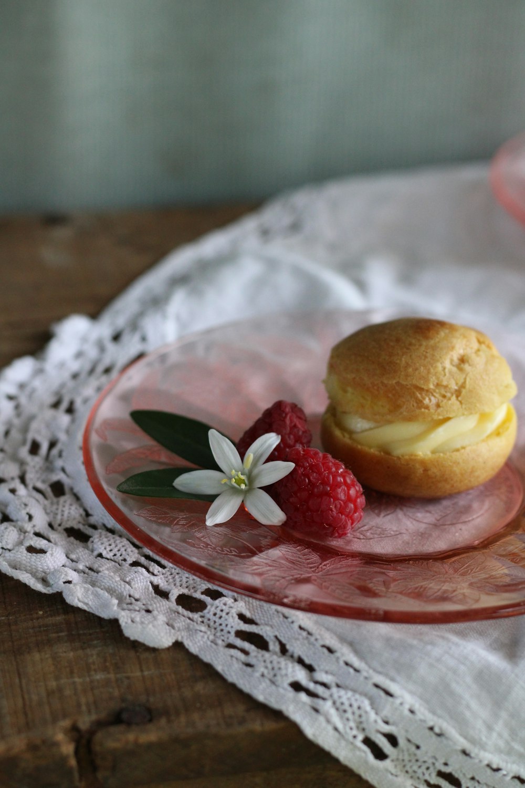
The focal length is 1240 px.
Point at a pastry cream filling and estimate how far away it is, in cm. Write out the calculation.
Position in the image: (423, 433)
Edge pixels: (351, 436), (510, 417)
Size in the image = √((510 − 351)² + (436 − 417)²) = 160 px
True size ≈ 4.4 cm
Depth = focal length × true size / size in the image = 1240 × 4.4 / 160 = 34.1 cm
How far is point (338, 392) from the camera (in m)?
0.348
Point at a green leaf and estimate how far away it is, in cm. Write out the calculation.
Position in the image: (178, 435)
Edge pixels: (132, 411), (220, 469)
Size in the image = √((220 − 132)² + (469 − 411)²) = 105 px
True size ≈ 2.9 cm
Depth = focal length × true size / size in the image = 1240 × 2.9 / 105 = 34.2 cm
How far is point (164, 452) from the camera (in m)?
0.346
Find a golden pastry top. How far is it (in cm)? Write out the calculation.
Position in the image: (418, 373)
Edge pixels: (328, 371), (511, 373)
Size in the image = √((511 − 328)² + (373 − 371)²) = 183 px
True size ≈ 5.0 cm
Depth = focal length × true size / size in the image = 1240 × 5.0 / 183 = 33.9 cm
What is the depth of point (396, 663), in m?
0.298
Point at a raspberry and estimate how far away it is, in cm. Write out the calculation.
Position in the image: (319, 494)
Edge pixels: (286, 455), (349, 530)
Size in the image = √((349 − 286)² + (530 − 455)²) = 98 px
True size ≈ 2.5 cm
Depth = focal length × true size / size in the image = 1240 × 2.5 / 98 = 31.6 cm
